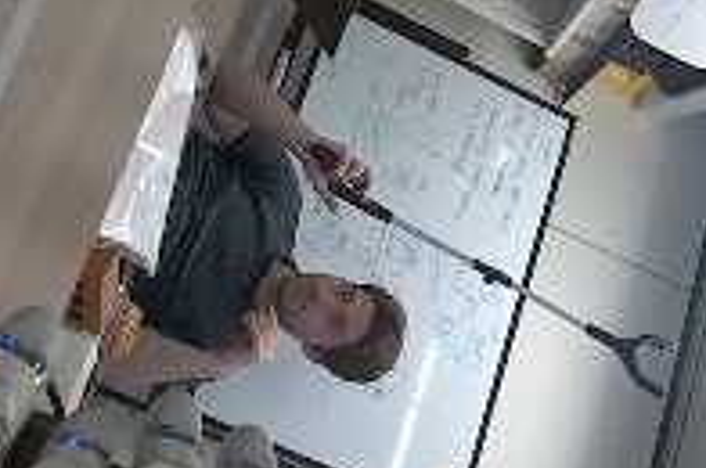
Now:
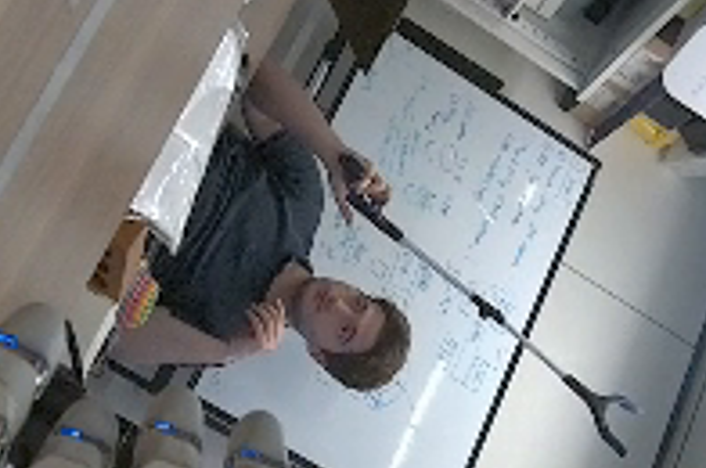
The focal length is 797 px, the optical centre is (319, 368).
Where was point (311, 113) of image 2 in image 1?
[277, 107]
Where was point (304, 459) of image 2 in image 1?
[306, 457]
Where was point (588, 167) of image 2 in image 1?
[564, 124]
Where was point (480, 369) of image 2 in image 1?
[478, 344]
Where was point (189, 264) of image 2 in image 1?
[170, 281]
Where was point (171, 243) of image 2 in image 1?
[147, 263]
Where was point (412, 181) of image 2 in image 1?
[387, 162]
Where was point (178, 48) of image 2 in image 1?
[126, 54]
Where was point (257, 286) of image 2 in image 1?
[243, 293]
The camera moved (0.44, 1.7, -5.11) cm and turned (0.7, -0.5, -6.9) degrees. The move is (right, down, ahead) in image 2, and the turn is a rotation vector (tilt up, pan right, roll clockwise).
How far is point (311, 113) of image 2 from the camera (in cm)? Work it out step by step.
Match in image 1: (277, 107)
Lens distortion: small, but non-square pixels can throw off triangulation
Depth ≈ 165.2 cm
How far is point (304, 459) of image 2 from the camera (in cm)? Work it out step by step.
Match in image 1: (306, 457)
Lens distortion: small, but non-square pixels can throw off triangulation
Depth ≈ 214.1 cm
